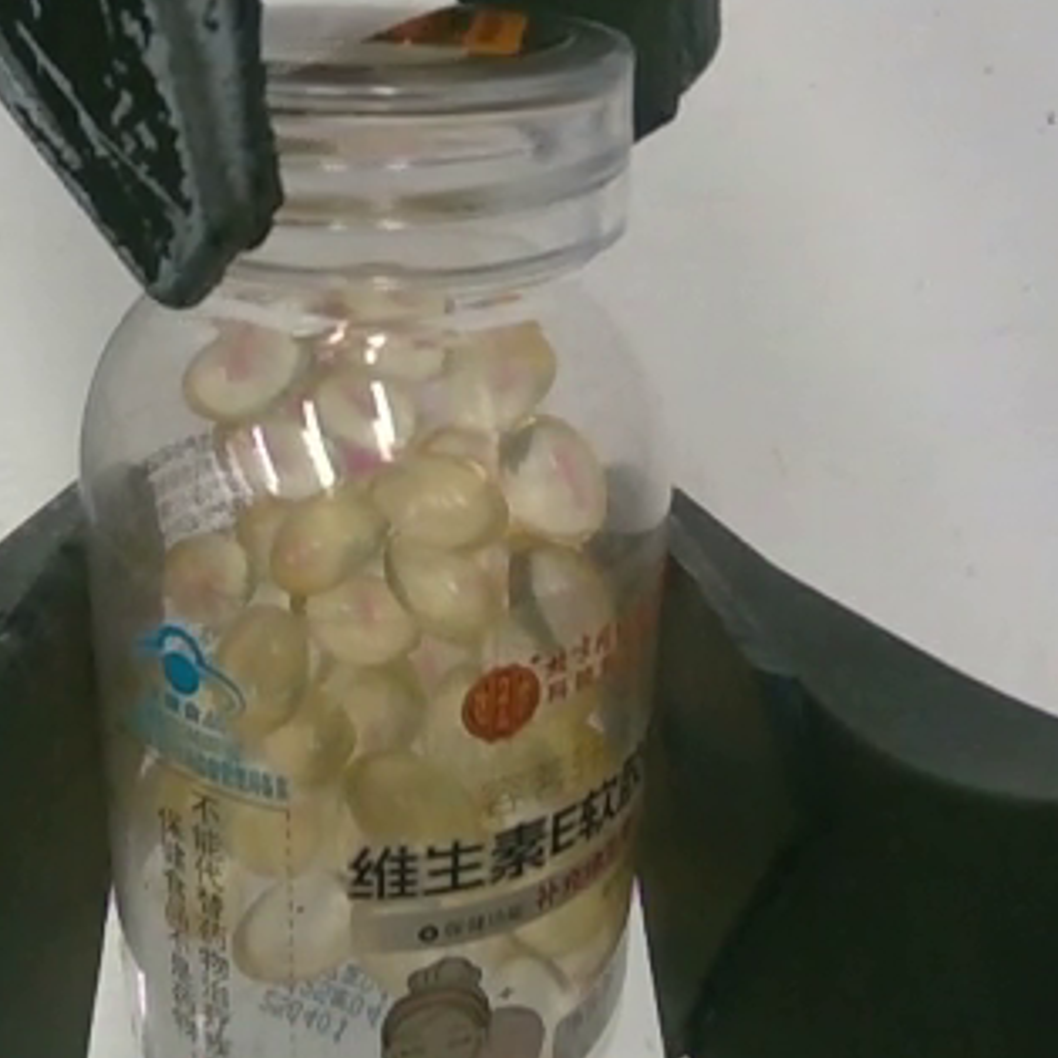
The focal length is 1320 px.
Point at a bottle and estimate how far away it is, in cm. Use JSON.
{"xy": [375, 486], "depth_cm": 9.6}
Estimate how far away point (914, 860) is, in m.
0.06
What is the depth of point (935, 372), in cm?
41.5
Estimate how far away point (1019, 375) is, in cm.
41.5
